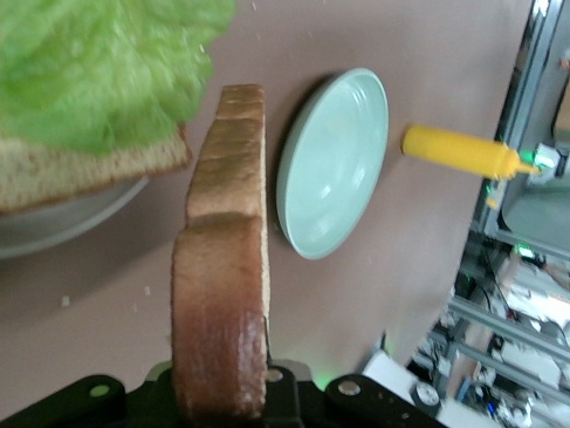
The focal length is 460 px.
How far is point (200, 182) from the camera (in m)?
0.102
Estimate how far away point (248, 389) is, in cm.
8.1
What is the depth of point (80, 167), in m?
0.220
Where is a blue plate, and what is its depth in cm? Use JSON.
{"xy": [335, 147], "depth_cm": 49.6}
